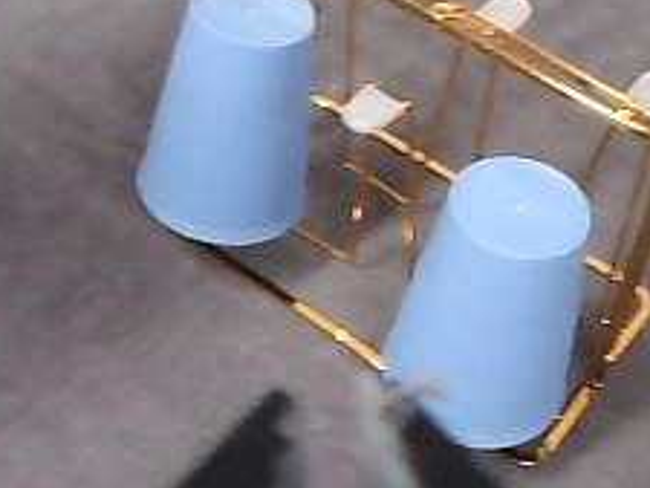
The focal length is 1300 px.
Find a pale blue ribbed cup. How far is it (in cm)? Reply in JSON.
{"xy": [226, 148], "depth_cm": 54.9}
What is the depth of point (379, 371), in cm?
61.7
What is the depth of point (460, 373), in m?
0.527
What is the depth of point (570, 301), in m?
0.509
